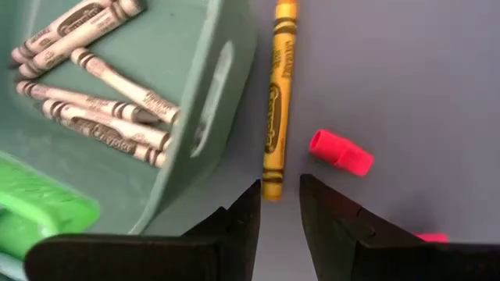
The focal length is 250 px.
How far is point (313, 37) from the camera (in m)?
0.10
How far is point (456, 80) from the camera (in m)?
0.09
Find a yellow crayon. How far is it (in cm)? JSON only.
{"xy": [276, 93], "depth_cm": 10.3}
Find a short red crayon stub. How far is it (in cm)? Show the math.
Location: (342, 152)
Edges: (311, 137), (370, 168)
Size in pixels = √((370 − 311)² + (168 − 137)²) = 67 px
Real size ≈ 2.5 cm
Distance = focal length × real size / size in pixels = 250 × 2.5 / 67 = 9.3 cm
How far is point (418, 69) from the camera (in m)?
0.10
